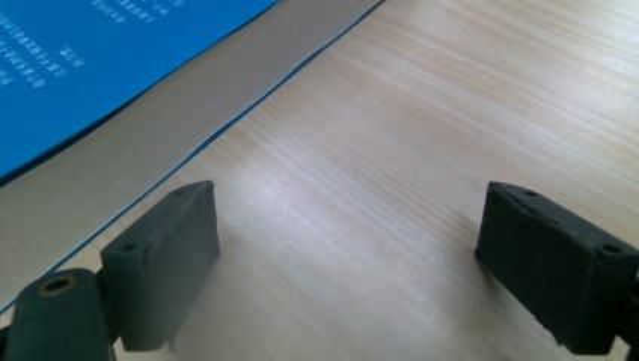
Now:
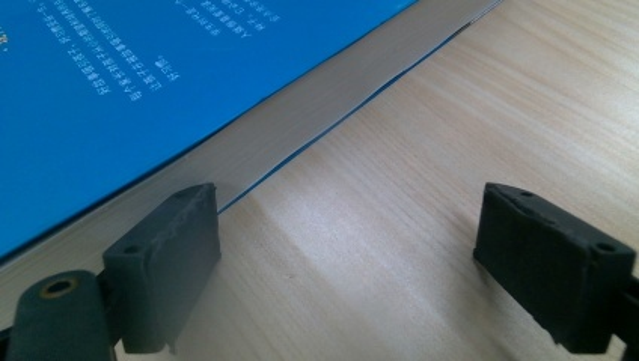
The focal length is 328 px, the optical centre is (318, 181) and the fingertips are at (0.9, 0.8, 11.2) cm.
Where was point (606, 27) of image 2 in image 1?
out of view
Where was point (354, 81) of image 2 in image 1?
[271, 59]
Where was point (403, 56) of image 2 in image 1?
[317, 32]
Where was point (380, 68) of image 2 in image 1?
[297, 45]
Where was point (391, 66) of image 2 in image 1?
[306, 43]
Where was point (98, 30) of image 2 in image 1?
[1, 26]
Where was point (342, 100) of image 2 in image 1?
[263, 79]
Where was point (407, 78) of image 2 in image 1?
[328, 55]
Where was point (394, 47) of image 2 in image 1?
[306, 24]
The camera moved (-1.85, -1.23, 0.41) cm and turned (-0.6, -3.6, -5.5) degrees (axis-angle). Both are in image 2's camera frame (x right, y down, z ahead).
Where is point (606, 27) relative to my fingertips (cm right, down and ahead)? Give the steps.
Same point in image 1: out of view, so can't triangulate
Depth ≈ 15.6 cm
Right of the camera = (x - centre x) × depth / focal length = (606 - 318) × 15.6 / 328 = 13.7 cm
Down from the camera = (y - centre y) × depth / focal length = (27 - 181) × 15.6 / 328 = -7.3 cm
From the fingertips = (right, down, depth) - fingertips = (13.7, -7.3, 15.6) - (0.9, 0.8, 11.2) = (12.8, -8.1, 4.4) cm
Between the fingers? no
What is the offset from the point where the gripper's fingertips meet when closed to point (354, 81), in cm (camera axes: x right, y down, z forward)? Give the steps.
Same point in image 1: (271, 59)
Lens distortion: small
Corrected for the turn = (271, 59) rotated by (0.6, 3.6, 5.5) degrees = (304, 53)
Shift in x = 304 - 354 = -50 px
Pixels from centre = 304 - 318 = -14 px
Depth = (focal length × move right - pixels from centre × move ahead) / shift = (328 × (-1.85) - (-14) × 0.41) / (-50) = (-606.8 - (-5.74)) / (-50) = -601.06 / (-50) = 12.0 cm
Right of the camera = (x - centre x) × depth / focal length = (354 - 318) × 12.0 / 328 = 1.3 cm
Down from the camera = (y - centre y) × depth / focal length = (81 - 181) × 12.0 / 328 = -3.7 cm
From the fingertips = (right, down, depth) - fingertips = (1.3, -3.7, 12.0) - (0.9, 0.8, 11.2) = (0.4, -4.5, 0.8) cm
Between the fingers? no
